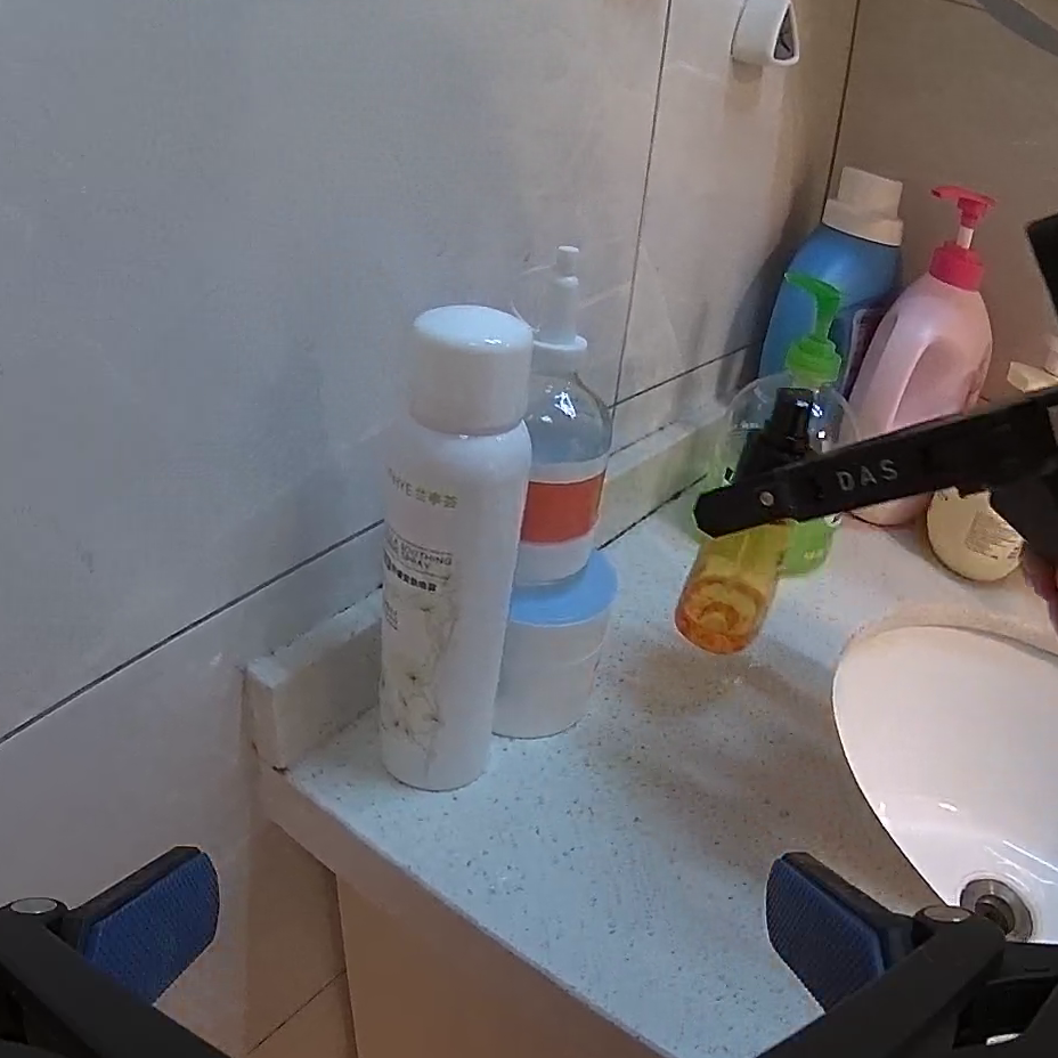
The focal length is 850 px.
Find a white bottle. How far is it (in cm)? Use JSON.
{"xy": [460, 452], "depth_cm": 23.6}
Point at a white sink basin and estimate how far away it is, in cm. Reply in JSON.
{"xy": [985, 756], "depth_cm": 50.2}
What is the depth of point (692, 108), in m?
0.357
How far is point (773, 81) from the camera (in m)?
0.406
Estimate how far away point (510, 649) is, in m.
0.321
